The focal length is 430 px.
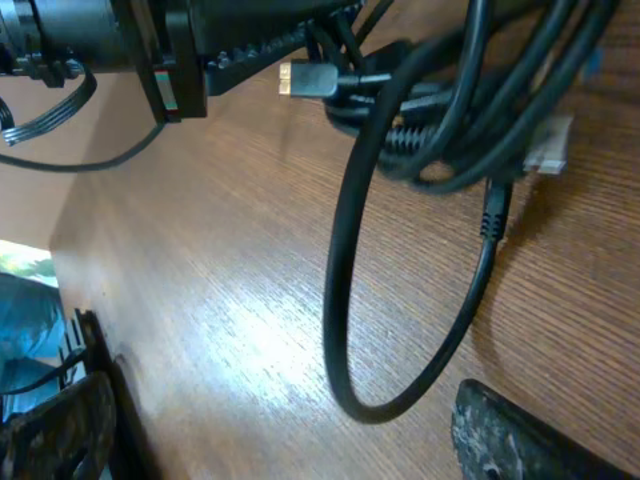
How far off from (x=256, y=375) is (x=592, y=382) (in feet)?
0.577

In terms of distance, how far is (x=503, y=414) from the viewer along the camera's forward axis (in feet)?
0.255

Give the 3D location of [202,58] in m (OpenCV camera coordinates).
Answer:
(-0.052, -0.080, 0.186)

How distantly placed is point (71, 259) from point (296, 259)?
0.510 m

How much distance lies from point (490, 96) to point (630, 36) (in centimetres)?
9.3

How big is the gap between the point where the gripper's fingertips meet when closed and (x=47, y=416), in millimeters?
46

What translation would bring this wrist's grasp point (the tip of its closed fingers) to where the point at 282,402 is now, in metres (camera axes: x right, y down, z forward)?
(-0.014, 0.057, 0.148)

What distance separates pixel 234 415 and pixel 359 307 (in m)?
0.115

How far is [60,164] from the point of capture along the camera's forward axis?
73.5 cm

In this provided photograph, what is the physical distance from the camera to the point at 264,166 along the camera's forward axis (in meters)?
0.321

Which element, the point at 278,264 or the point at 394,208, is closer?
the point at 394,208

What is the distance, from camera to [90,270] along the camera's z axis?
54.9cm

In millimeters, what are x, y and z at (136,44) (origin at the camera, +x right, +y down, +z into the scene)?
(-73, -78, 167)

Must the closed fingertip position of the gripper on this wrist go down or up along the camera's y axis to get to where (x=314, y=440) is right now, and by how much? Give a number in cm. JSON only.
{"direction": "down", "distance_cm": 6.7}

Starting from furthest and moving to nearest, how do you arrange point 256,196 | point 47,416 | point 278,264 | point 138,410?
point 138,410
point 256,196
point 278,264
point 47,416

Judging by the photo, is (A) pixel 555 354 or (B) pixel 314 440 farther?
(B) pixel 314 440

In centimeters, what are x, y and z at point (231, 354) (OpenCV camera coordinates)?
(-6.0, 7.6, 28.6)

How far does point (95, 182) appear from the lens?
2.131ft

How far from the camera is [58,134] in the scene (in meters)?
0.717

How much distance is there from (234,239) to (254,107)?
4.55 inches

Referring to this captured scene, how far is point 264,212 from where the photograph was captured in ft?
1.000

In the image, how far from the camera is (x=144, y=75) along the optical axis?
0.183 metres

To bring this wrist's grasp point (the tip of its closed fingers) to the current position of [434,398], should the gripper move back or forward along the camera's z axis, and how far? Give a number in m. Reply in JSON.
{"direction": "forward", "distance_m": 0.088}

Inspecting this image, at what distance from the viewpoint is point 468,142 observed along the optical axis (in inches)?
5.12

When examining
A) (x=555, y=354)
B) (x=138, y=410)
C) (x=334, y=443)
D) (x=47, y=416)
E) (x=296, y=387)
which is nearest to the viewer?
(x=47, y=416)

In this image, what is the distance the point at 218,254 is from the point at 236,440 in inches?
5.39

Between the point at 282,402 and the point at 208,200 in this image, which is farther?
the point at 208,200
